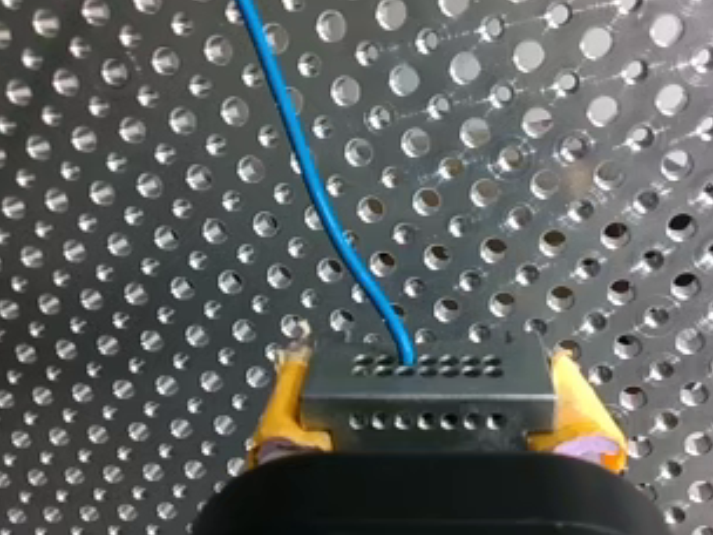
depth from camera for the point at (676, 217) 0.222 m.
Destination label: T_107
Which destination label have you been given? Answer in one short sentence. The destination label is T_107.
Does the point at (428, 409) lie beyond 0.16 m of the camera? Yes or no? No.
Tell me the distance between the camera and pixel (31, 31). 0.258 m.
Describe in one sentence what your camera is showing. A blue cable runs down across a shiny metal surface full of round holes to a grey metal block with rows of small holes, which has orange-yellow pieces on either side and a black shape below it.
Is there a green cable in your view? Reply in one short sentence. No, there is no green cable in view.
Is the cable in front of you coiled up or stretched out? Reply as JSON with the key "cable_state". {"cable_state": "stretched out"}
